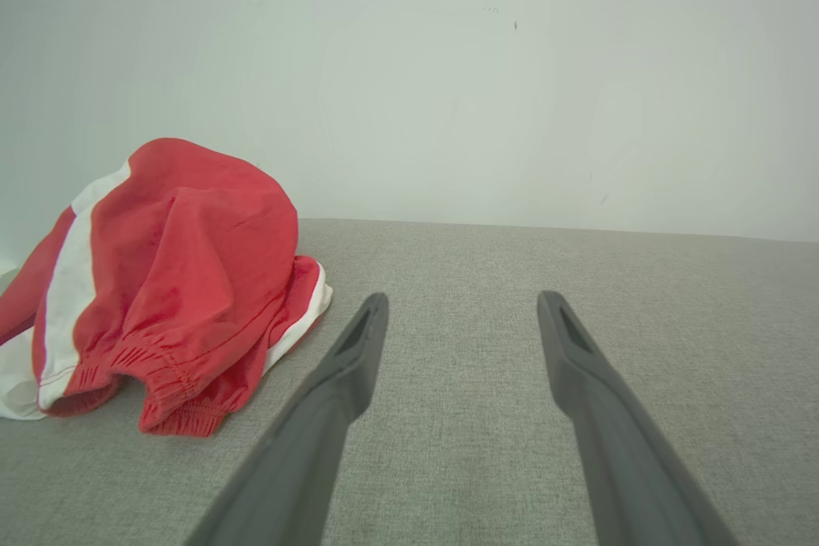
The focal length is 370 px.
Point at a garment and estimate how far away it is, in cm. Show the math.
Pixel: (164, 277)
Endpoints: (58, 416), (269, 176)
Span in the image = sqrt((269 - 58)**2 + (416 - 176)**2) = 320 px
Actual span ~ 21.4 cm
Depth = focal length * actual span / span in the image = 370 * 21.4 / 320 = 24.7 cm
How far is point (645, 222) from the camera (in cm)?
66.5
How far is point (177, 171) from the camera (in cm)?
28.2
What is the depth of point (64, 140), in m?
0.604
